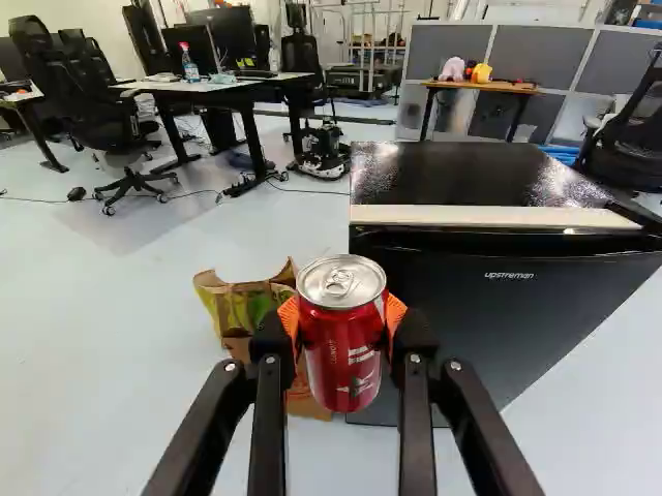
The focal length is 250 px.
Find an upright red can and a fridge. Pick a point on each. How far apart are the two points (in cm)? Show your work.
Upright red can: at (343, 347), depth ≈ 14.4 cm
Fridge: at (506, 300), depth ≈ 39.6 cm
Offset across the image ≈ 26.5 cm
Depth offset = 39.6 − 14.4 = 25.2 cm
Straight-line distance = √(offset across the image² + depth offset²) = √(26.5² + 25.2²) = 36.6 cm
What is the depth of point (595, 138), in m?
1.526
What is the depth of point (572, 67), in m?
2.277
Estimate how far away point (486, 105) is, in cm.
266.5
